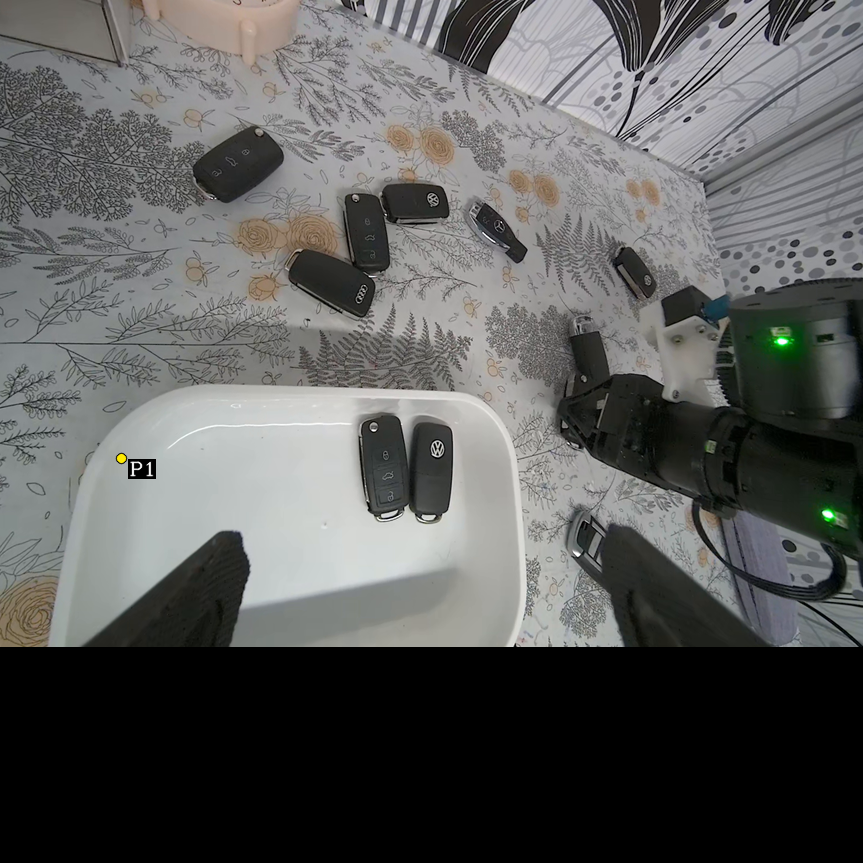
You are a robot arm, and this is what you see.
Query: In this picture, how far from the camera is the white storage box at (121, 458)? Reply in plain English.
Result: I'd say 18.4 centimeters.
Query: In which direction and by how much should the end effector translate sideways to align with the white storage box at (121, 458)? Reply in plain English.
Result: 14.7 centimeters to the left to line up with the white storage box at (121, 458).
